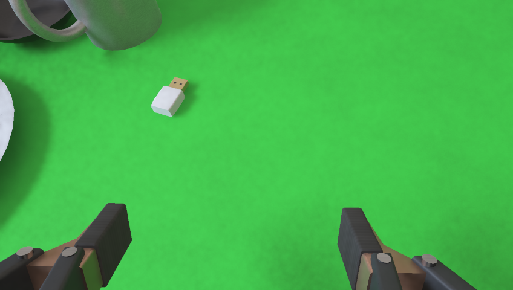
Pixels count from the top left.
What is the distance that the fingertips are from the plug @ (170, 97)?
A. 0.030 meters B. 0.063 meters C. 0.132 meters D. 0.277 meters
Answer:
C
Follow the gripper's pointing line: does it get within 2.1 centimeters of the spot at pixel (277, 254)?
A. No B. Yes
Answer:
A
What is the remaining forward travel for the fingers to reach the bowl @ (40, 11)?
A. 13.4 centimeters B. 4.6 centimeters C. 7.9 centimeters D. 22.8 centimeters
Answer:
D
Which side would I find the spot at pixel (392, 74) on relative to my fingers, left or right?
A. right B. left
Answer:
A
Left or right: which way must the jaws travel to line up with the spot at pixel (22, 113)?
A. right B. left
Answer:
B
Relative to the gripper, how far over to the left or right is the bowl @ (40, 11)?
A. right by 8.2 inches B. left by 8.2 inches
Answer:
B
